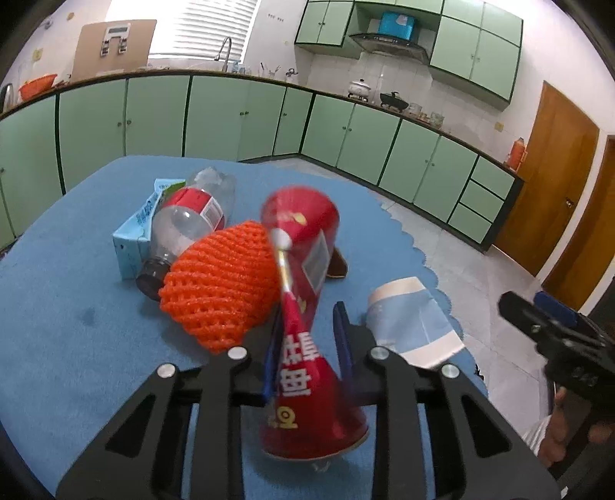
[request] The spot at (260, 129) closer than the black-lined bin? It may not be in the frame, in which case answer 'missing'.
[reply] missing
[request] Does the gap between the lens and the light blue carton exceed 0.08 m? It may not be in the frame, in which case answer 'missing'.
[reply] yes
